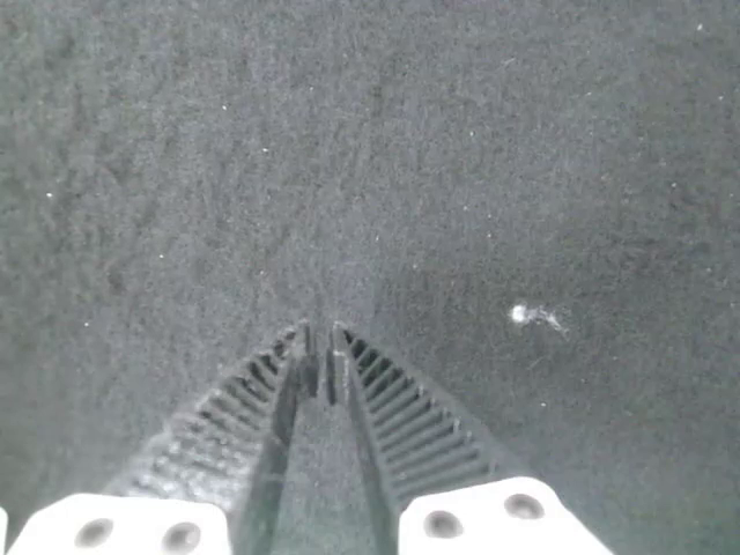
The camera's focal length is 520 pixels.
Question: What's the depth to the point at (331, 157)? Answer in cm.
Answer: 15.4 centimeters

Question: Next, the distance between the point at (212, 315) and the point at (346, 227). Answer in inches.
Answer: 1.9 inches

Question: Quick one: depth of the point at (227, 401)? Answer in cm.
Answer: 9.8 centimeters

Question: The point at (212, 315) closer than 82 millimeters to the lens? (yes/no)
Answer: no

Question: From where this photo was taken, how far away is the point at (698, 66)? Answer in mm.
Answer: 146 millimeters

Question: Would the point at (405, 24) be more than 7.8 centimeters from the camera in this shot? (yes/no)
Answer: yes

